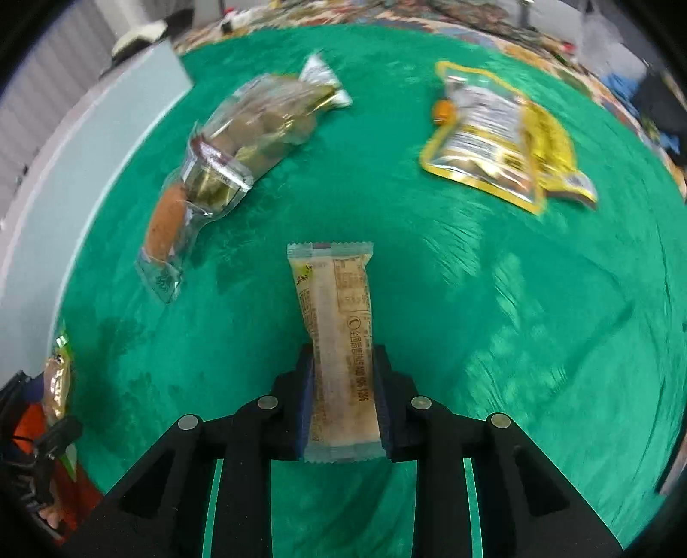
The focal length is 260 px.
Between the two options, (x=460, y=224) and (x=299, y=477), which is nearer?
(x=299, y=477)

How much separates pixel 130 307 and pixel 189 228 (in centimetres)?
9.6

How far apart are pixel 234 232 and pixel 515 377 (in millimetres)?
201

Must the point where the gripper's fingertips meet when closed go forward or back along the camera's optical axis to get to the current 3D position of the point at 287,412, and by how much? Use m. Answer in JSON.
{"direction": "back", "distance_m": 0.055}

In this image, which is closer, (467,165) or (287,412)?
(287,412)

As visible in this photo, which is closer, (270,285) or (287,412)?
(287,412)

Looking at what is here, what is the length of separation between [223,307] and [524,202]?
21.1 centimetres

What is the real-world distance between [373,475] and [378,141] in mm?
224

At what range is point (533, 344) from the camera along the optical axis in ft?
0.410

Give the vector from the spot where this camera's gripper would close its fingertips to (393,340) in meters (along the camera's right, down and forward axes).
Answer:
(0.027, -0.007, 0.009)

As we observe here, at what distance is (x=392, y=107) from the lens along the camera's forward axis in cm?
19.6

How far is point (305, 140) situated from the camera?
179mm

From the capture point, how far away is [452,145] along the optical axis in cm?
15.1

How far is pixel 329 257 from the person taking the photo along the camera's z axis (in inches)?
4.99

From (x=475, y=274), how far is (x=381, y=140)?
12.4cm

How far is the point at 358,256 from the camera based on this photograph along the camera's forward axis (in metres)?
0.129

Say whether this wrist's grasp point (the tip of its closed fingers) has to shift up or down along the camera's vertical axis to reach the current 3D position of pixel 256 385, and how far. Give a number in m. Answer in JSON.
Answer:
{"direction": "down", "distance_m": 0.021}

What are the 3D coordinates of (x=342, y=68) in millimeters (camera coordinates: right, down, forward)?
(3, -246, 228)

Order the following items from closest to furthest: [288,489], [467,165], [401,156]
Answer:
1. [288,489]
2. [467,165]
3. [401,156]

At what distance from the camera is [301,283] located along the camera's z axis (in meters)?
0.124

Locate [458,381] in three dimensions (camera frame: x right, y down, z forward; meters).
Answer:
(0.063, 0.052, 0.126)

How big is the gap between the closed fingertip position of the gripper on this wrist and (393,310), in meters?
0.038

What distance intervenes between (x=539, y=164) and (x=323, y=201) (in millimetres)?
172

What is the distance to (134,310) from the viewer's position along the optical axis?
0.164 meters

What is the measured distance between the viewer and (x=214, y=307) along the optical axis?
156 mm

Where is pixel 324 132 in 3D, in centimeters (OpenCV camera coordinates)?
(-1.3, -12.5, 19.2)

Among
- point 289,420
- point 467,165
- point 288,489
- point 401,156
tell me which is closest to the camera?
point 289,420
